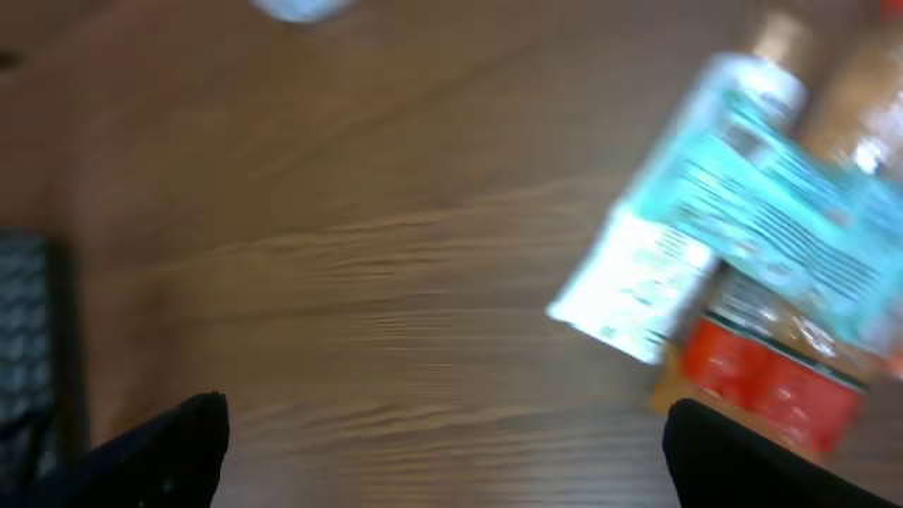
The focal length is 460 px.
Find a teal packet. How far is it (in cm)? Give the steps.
Location: (797, 219)
Endpoints: (756, 280), (826, 167)
Apparent span = √((826 − 756)² + (280 − 167)²) = 133 px
True span ≈ 6.3 cm
Distance from the camera = focal length × true span ÷ apparent span = 460 × 6.3 ÷ 133 = 21.8 cm
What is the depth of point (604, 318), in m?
0.300
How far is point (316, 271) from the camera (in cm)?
44.3
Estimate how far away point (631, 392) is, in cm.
31.2
